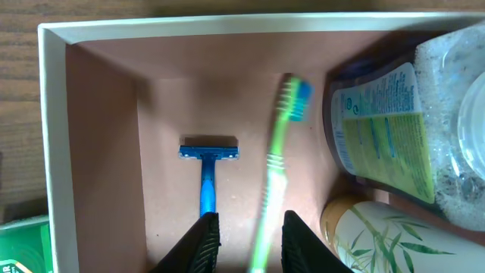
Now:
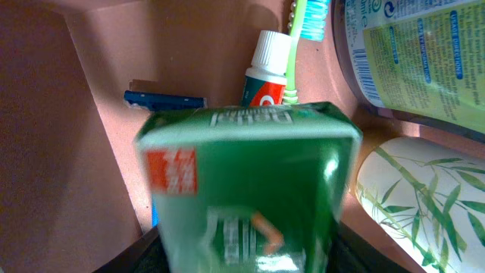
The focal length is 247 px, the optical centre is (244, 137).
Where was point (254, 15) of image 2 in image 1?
[267, 98]
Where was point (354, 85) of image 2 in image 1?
[336, 156]
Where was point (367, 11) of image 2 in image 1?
[344, 108]
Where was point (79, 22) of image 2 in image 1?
[146, 86]
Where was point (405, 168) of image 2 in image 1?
[368, 221]
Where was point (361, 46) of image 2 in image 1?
[340, 129]
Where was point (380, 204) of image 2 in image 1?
[350, 250]
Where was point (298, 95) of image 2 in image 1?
[293, 159]
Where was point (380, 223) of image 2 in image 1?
[350, 267]
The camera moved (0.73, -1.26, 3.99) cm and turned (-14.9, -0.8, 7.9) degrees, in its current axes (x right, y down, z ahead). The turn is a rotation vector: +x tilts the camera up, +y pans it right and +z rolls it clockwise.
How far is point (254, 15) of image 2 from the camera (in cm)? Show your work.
Same point in image 1: (267, 98)
Lens distortion: small
Without the rotation = (267, 98) rotated by (14.9, 0.8, -7.9) degrees = (262, 24)
Parallax in y = 24 − 15 = 9 px, too small to triangulate
Estimated depth ≈ 12.8 cm
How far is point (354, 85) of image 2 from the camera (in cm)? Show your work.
Same point in image 1: (336, 156)
Lens distortion: small
Without the rotation = (336, 156) rotated by (14.9, 0.8, -7.9) degrees = (339, 78)
Parallax in x = 339 − 354 = -15 px
Pixels from centre = 339 − 244 = 95 px
Depth = (focal length × move right − pixels from centre × move ahead) ÷ parallax = (247 × 0.73 − 95 × 3.99) ÷ (-15) = (180.31 − 379.05) ÷ (-15) = -198.74 ÷ (-15) = 13.2 cm
